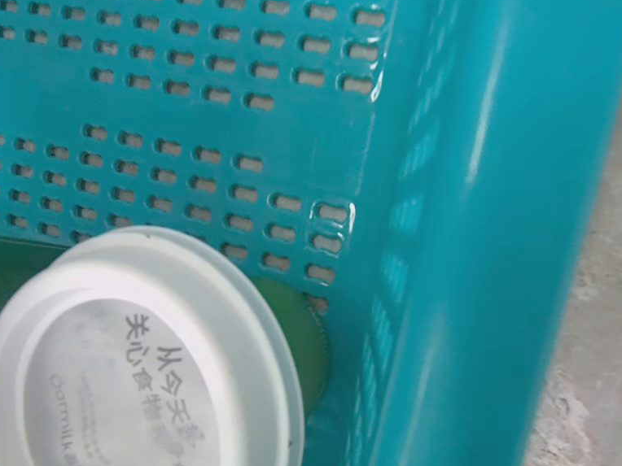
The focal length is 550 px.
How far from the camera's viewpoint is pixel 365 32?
0.579 ft

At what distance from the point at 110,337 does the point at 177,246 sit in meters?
0.025

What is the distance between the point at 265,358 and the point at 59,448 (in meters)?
0.055

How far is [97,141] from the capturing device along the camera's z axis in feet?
0.694

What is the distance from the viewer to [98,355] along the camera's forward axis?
0.391 ft

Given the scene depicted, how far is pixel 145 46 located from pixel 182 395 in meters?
0.138

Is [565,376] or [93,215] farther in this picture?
[93,215]

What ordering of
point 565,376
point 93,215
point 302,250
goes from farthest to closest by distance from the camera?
point 93,215
point 302,250
point 565,376

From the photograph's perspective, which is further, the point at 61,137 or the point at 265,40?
the point at 61,137

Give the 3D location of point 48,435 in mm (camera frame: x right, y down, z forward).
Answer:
(-61, 44, 123)

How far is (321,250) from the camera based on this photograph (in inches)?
7.05

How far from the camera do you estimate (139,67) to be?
0.675ft

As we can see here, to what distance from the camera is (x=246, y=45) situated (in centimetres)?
19.1

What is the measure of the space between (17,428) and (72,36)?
146 millimetres

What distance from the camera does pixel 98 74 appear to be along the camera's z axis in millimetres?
215

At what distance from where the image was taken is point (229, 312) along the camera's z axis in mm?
107

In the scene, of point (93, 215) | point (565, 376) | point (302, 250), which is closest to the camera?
point (565, 376)

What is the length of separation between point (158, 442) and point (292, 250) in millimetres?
81

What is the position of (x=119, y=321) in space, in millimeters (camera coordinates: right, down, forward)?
(-41, 18, 116)

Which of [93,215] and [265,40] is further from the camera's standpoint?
[93,215]

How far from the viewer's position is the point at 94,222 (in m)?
0.211

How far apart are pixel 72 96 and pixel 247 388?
15.6 centimetres

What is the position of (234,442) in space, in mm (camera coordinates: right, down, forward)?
(-15, 37, 100)
